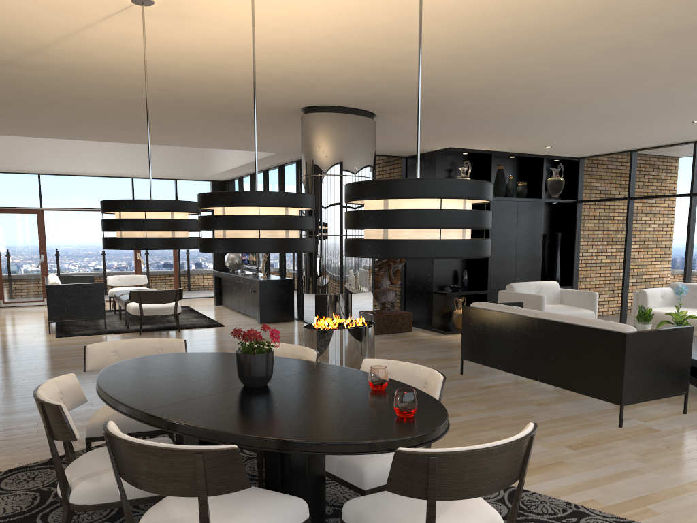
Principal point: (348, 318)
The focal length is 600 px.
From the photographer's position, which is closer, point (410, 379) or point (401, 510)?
point (401, 510)

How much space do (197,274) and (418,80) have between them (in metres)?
12.6

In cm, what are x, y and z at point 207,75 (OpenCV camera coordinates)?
(-111, -192, 473)

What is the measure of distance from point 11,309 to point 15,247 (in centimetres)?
131

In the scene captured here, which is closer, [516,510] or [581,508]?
[516,510]

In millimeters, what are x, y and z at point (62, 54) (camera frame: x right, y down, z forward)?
(-1995, -1842, 4189)

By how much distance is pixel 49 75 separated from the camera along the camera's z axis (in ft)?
15.5

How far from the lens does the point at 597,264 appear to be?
9671 millimetres

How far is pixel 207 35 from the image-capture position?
3773mm

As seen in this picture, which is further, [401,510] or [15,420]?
[15,420]

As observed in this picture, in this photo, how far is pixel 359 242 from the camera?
2.07 metres

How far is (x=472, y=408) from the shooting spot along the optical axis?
17.1 feet

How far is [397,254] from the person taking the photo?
198cm

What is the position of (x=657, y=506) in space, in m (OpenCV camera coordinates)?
(1.72, 1.04, 3.34)

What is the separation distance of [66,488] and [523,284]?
6.63 meters

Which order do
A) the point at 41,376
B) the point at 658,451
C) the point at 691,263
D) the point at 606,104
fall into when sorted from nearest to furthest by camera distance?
the point at 658,451, the point at 606,104, the point at 41,376, the point at 691,263

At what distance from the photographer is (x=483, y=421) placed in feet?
15.9

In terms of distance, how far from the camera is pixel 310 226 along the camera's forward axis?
2710 mm

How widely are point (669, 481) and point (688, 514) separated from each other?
17.7 inches

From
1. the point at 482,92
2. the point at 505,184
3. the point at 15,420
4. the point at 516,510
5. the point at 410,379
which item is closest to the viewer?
the point at 516,510

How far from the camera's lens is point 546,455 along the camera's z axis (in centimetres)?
410

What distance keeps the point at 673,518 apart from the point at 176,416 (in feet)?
8.63

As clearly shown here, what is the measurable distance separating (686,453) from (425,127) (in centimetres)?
451
